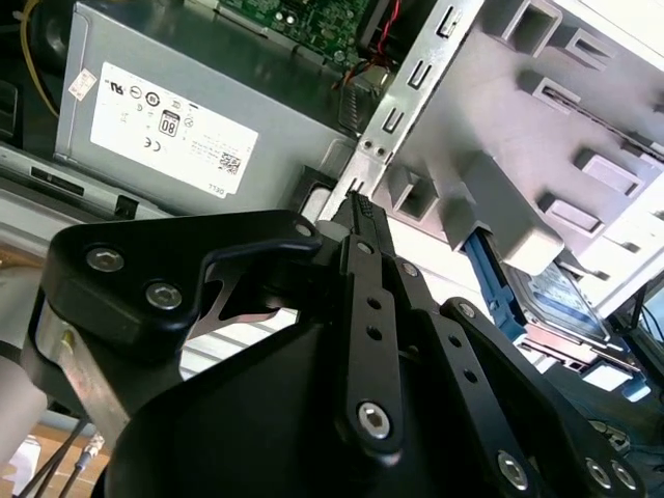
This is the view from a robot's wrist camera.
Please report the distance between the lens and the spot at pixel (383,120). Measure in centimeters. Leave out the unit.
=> 18.6
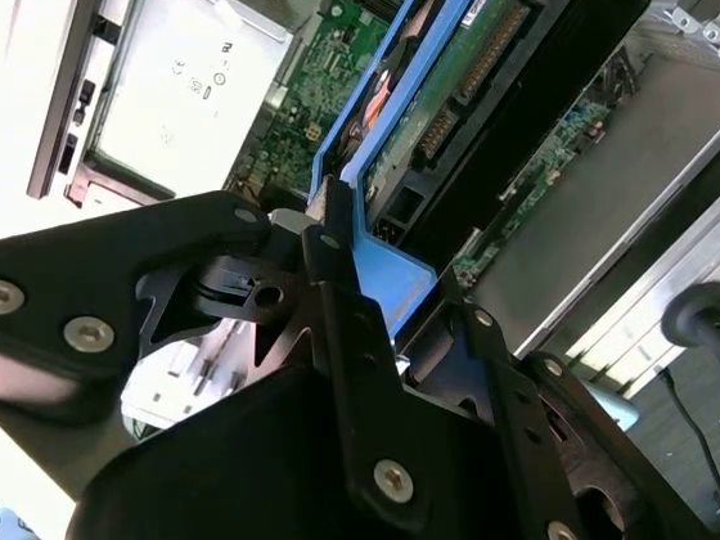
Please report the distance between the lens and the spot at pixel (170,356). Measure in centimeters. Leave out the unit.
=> 55.9
